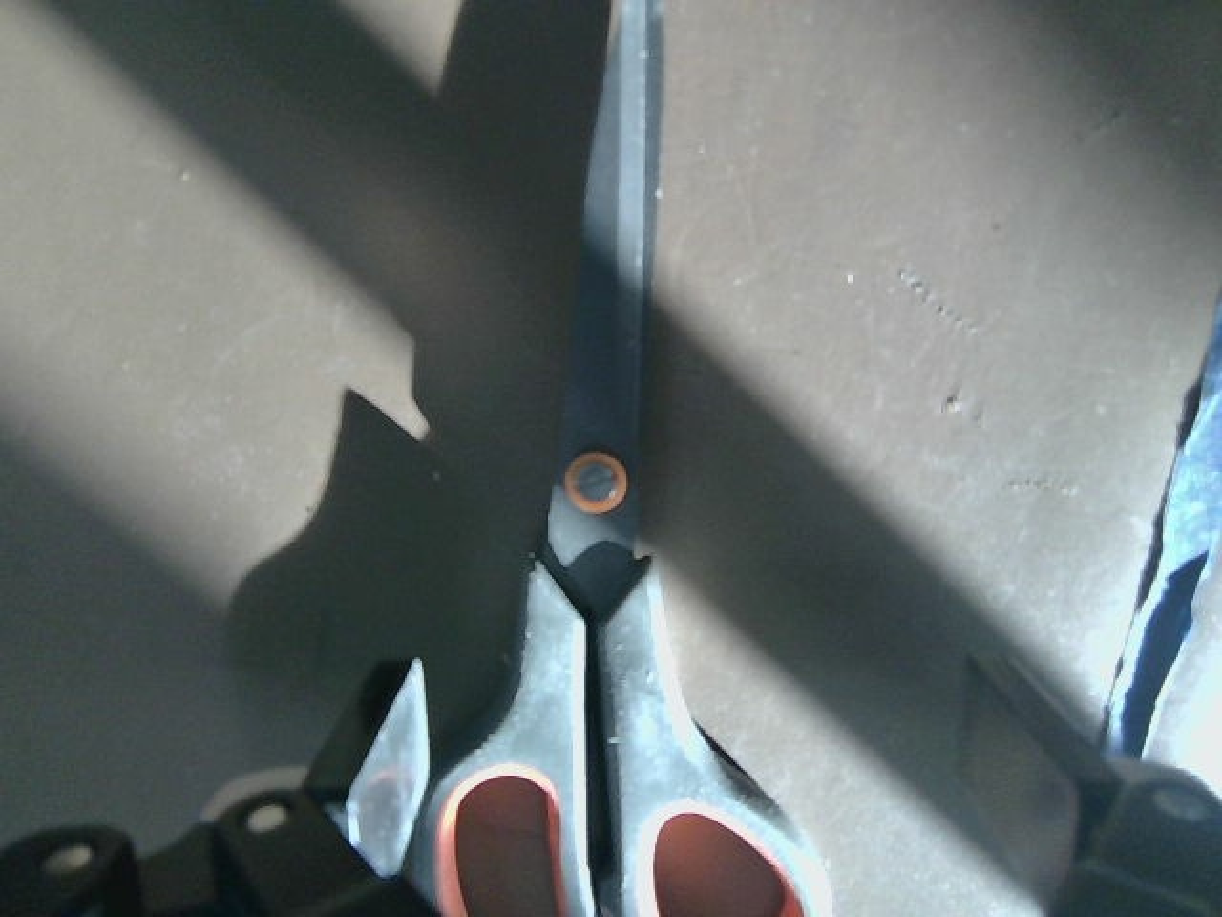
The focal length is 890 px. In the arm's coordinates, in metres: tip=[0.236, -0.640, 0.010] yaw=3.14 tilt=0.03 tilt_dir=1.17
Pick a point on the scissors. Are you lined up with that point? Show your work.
Scissors: at (596, 803)
Going straight down, the gripper lands at: (689, 653)
Gap right in the image ≈ -0.017 m
Gap up in the image ≈ -0.026 m
Image right, in the arm's axes = (cos(yaw), sin(yaw)) = (cos(3.14), sin(3.14)) = (-1.000, 0.002)
Image up, in the arm's axes = (-sin(yaw), cos(yaw)) = (-0.002, -1.000)
Move = gap right × image right + gap up × image up = -0.017 × (-1.000, 0.002) + (-0.026) × (-0.002, -1.000) = (0.017, 0.026) m
New position = tip + move = (0.236, -0.640) + (0.017, 0.026) = (0.253, -0.614) m
Length of the move = √(0.017² + 0.026²) = 0.031 m
Lined up (within 0.02 m)? 0.031 ≥ 0.02, so no
